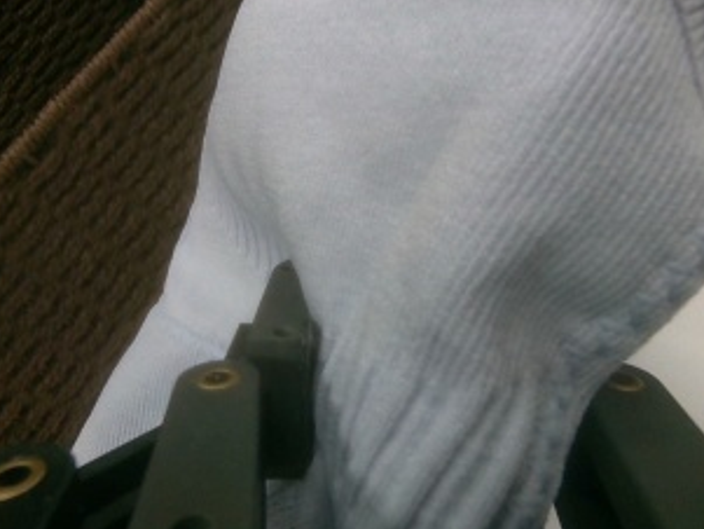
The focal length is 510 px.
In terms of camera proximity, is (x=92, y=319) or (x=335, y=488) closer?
(x=335, y=488)

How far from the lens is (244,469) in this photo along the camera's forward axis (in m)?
0.06

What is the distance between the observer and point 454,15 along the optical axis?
6.6cm

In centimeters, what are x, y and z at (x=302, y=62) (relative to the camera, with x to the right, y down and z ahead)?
(-0.8, -3.4, 8.4)

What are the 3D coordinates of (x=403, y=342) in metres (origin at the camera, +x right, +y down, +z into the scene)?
(0.007, 0.010, 0.066)

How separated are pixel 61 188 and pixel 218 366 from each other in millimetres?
193

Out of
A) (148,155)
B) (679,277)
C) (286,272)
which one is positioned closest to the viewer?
(679,277)

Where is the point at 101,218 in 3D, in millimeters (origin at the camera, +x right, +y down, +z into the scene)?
(-121, -22, 243)

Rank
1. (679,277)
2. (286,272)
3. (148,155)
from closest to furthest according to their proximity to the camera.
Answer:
(679,277) → (286,272) → (148,155)

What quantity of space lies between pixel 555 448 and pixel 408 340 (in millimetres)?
23

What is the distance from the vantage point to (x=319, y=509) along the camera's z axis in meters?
0.07

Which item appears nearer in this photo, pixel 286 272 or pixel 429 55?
pixel 429 55

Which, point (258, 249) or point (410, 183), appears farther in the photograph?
point (258, 249)

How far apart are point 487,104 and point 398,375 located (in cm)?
3.6

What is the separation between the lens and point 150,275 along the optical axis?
274mm

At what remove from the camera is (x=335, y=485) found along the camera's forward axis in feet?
0.23

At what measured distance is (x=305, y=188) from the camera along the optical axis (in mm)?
83

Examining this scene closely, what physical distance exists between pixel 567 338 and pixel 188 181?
0.24m

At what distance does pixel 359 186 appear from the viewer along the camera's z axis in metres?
0.08

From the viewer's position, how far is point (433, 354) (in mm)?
64

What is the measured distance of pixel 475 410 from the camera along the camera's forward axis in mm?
63

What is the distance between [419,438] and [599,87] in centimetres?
4.7

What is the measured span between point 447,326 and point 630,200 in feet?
0.09
